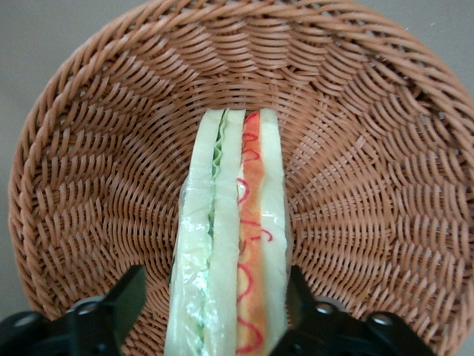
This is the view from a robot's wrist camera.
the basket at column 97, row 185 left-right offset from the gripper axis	9.2 cm left
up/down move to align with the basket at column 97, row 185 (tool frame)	4.1 cm up
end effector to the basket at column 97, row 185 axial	5.6 cm
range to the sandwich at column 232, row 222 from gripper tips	4.6 cm
